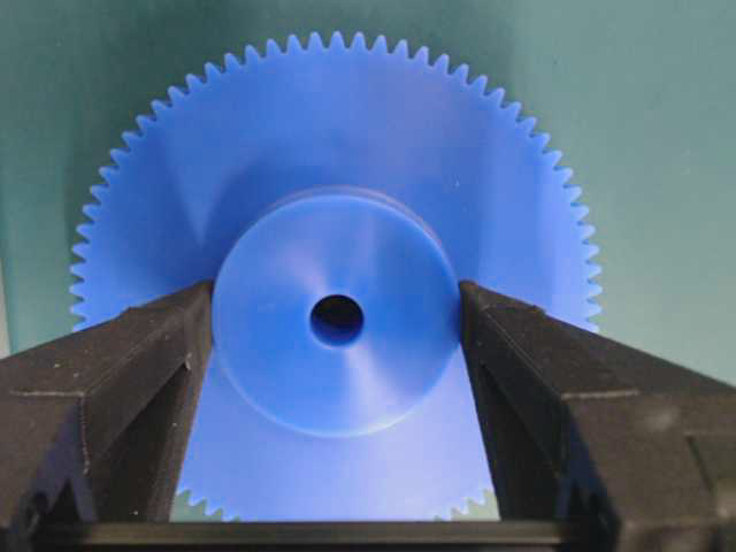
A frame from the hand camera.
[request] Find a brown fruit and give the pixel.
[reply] I don't see the brown fruit anywhere in the frame.
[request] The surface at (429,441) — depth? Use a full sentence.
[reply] The estimated depth of the surface at (429,441) from the camera is 170 mm.
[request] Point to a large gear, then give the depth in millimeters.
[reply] (346,151), 156 mm
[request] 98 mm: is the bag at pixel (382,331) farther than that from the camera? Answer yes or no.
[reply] I can't tell, because I don't see any bag.
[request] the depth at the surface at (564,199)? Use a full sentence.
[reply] The surface at (564,199) sits 161 mm from the camera.
